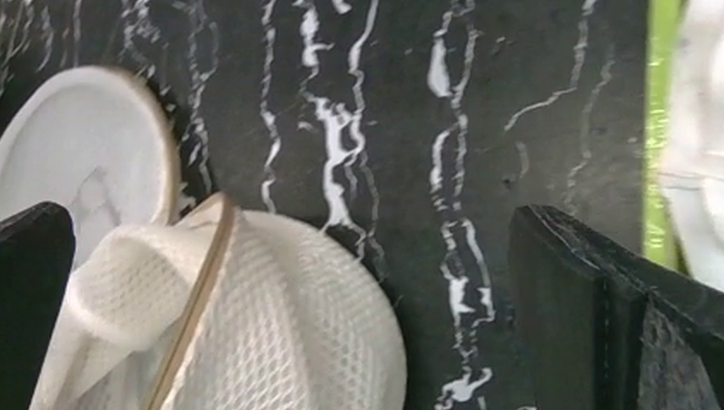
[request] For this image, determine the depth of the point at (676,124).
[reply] 9in
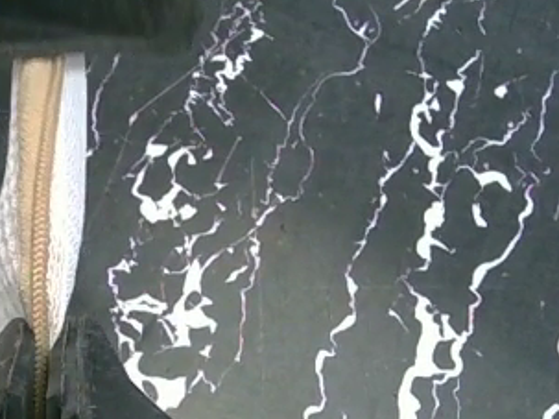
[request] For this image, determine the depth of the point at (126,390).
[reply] 4in
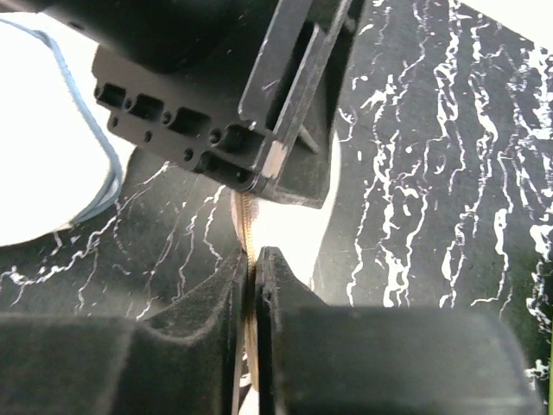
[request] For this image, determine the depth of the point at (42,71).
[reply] 10in
